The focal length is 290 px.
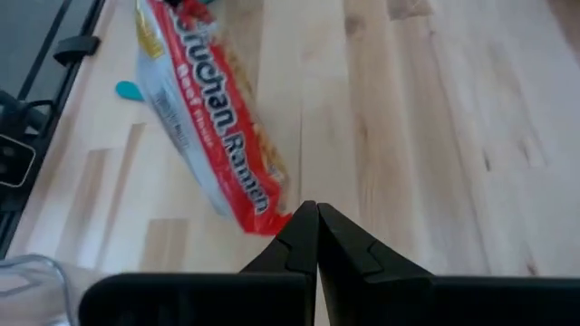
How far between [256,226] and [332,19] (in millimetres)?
255

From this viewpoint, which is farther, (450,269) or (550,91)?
(550,91)

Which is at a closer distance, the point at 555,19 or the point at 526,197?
the point at 526,197

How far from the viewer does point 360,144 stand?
0.793 feet

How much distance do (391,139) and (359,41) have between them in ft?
0.368

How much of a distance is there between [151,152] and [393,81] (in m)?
0.234

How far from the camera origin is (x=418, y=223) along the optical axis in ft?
0.684

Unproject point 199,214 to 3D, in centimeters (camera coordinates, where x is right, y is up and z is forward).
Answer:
(-7.5, -4.1, 24.7)

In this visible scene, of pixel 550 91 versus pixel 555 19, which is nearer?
pixel 550 91

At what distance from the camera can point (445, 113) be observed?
23.7 centimetres

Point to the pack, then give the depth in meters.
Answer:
(209, 136), 0.124 meters

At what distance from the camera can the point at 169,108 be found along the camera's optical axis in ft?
0.429

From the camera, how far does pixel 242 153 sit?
5.01 inches

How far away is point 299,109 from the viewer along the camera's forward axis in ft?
0.881

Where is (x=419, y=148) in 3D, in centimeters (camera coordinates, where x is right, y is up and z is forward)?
(10.1, 1.3, 23.0)

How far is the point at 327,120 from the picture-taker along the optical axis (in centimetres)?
25.7

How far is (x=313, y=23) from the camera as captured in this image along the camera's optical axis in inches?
12.10

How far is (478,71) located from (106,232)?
0.350m
